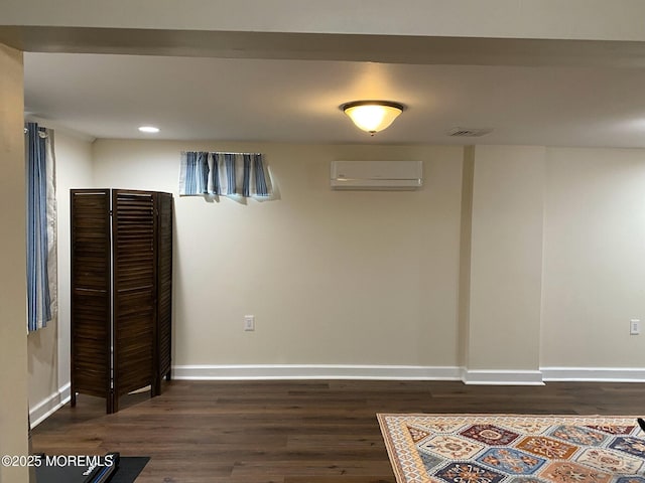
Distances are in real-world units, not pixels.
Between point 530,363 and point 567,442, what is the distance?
1.18 m

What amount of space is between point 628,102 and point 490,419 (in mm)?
2311

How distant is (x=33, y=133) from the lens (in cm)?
301

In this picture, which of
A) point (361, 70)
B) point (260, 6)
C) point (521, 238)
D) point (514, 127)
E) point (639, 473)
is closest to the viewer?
point (260, 6)

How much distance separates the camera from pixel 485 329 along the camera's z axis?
4.11m

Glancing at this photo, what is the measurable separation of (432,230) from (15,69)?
3522 mm

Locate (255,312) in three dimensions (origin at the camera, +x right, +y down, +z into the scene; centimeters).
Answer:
(-62, 66, 418)

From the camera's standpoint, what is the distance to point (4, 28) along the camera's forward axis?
1097 mm

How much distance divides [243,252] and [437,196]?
1864mm

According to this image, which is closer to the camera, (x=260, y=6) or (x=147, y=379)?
(x=260, y=6)

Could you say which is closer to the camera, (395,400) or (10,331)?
(10,331)

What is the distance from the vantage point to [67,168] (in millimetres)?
3594

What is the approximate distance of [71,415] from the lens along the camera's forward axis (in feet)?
11.0

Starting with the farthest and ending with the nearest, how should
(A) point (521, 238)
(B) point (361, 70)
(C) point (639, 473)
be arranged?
(A) point (521, 238) → (C) point (639, 473) → (B) point (361, 70)

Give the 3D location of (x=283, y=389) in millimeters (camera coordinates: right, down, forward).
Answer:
(-337, 1291, 3920)

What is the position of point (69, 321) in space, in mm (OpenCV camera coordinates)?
(-2044, 646, 3639)

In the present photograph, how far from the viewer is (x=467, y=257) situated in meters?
4.12

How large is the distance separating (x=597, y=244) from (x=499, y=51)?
12.3 feet

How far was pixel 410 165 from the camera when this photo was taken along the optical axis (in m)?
4.06

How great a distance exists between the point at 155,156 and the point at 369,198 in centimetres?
196

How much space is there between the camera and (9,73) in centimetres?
120

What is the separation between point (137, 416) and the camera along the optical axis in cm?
334

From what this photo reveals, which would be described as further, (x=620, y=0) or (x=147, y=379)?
(x=147, y=379)
